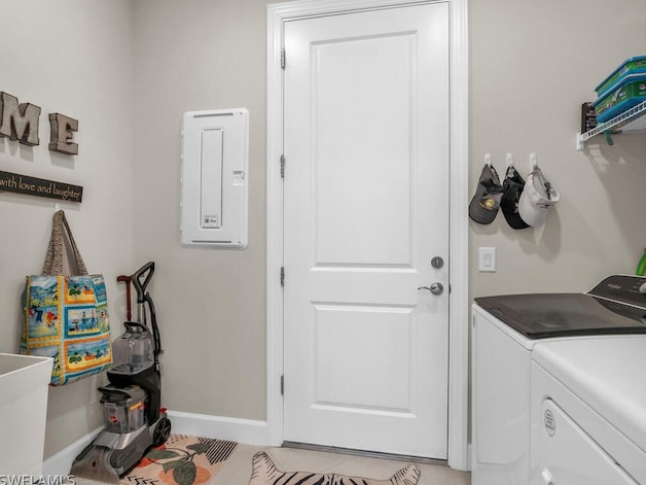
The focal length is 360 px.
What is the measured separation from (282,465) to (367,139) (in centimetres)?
179

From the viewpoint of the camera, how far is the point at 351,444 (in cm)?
202

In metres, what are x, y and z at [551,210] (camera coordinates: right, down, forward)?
(1.13, -0.16, 1.80)

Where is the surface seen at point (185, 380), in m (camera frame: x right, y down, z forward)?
(-0.84, 0.84, 2.23)

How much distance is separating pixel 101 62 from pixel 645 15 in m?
2.79

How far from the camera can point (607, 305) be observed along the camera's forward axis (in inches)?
55.1

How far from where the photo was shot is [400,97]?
1.95 metres

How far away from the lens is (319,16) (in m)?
2.05

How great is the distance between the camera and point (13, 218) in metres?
1.59

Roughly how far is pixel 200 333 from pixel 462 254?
5.18ft

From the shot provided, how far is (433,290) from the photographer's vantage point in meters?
1.91

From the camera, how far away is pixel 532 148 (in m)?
1.82

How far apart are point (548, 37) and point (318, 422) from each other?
235 centimetres

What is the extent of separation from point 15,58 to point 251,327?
1.68 m

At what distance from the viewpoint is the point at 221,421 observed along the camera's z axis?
7.06 feet

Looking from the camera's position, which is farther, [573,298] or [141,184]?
[141,184]

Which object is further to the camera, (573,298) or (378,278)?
(378,278)

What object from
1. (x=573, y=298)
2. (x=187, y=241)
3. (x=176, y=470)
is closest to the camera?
(x=573, y=298)

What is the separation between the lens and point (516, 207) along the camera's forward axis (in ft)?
5.91

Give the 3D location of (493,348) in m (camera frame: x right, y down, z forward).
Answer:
(0.63, 0.39, 1.33)

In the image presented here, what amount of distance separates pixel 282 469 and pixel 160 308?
1.16 meters

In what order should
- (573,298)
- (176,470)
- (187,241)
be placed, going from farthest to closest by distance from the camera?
(187,241)
(176,470)
(573,298)
